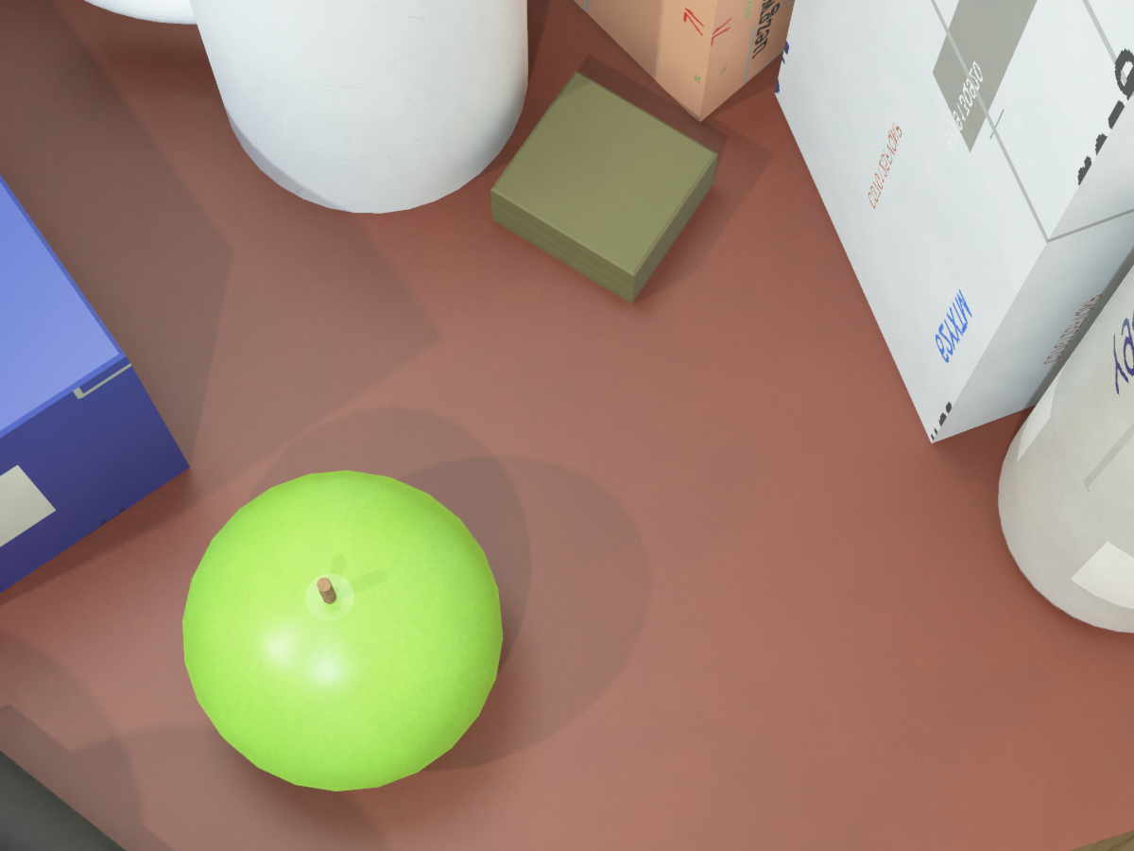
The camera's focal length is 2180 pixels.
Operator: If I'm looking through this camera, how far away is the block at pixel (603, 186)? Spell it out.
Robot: Four hundred fifty millimetres
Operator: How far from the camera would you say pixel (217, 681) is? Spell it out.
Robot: Three hundred ninety-two millimetres
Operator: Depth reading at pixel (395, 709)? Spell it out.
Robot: Three hundred eighty-eight millimetres
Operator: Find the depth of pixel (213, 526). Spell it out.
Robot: Four hundred forty-six millimetres
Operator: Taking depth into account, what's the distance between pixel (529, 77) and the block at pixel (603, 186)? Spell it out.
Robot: Forty-one millimetres
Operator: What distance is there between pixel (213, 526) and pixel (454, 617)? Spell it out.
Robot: Seventy-six millimetres
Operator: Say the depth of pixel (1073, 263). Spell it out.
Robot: Three hundred sixty-three millimetres
